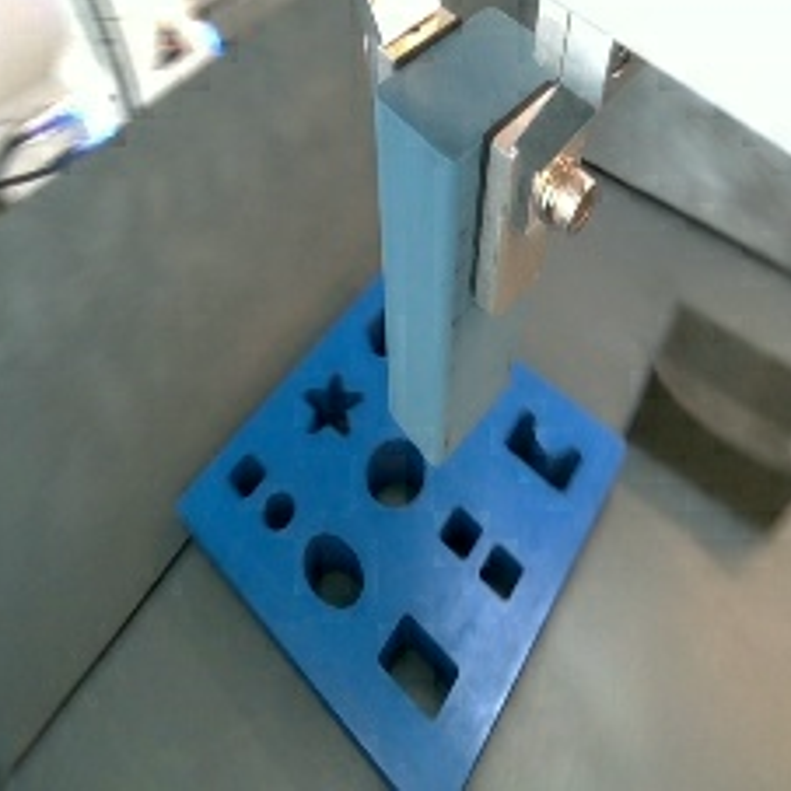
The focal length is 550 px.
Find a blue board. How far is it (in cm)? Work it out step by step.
Location: (393, 526)
Endpoints: (250, 423), (538, 634)
Apparent size = √((538 − 250)² + (634 − 423)²) = 357 px
True size ≈ 22.9 cm
Depth = focal length × true size / apparent size = 550 × 22.9 / 357 = 35.3 cm
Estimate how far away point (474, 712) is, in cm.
31.4
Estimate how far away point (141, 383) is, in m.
0.39
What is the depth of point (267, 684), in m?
0.37
